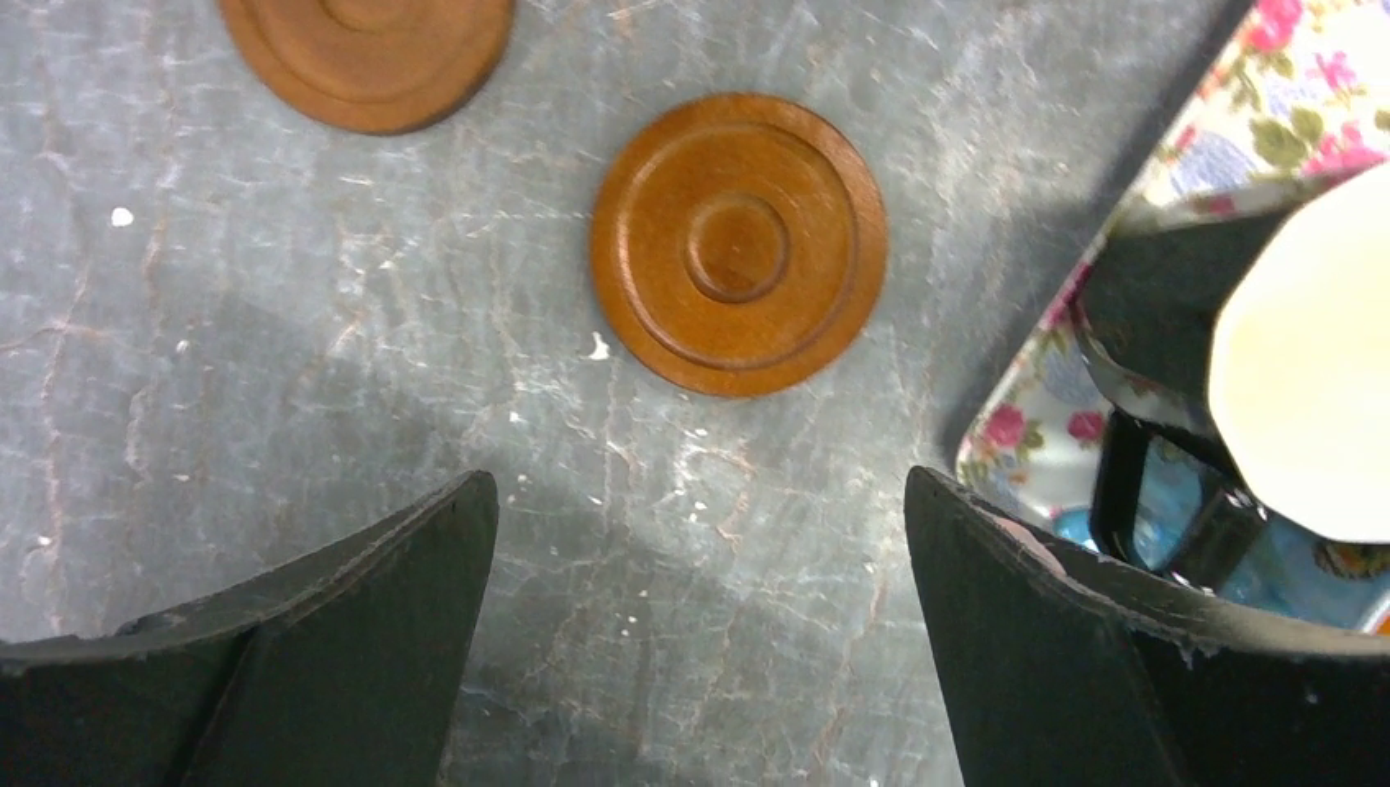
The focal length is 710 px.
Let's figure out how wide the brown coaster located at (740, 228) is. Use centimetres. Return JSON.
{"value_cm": 10.7}

